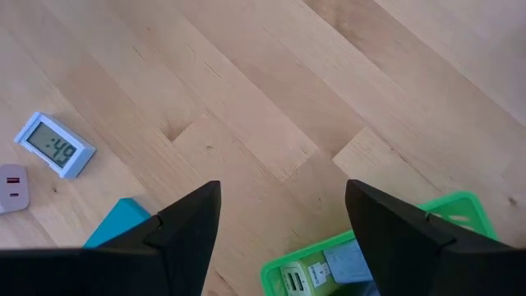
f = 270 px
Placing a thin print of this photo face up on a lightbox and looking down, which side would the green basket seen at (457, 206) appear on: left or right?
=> right
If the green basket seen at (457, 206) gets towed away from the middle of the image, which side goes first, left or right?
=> right
